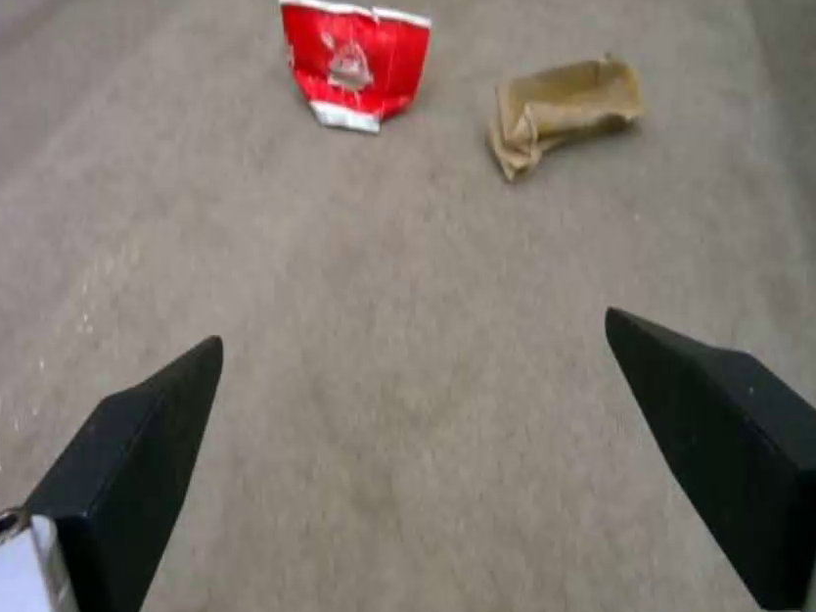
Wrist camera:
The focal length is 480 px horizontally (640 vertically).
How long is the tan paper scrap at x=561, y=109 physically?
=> Roughly 17.1 cm
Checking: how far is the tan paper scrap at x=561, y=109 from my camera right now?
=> Roughly 49.2 cm
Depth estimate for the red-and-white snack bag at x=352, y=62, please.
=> Roughly 52.8 cm
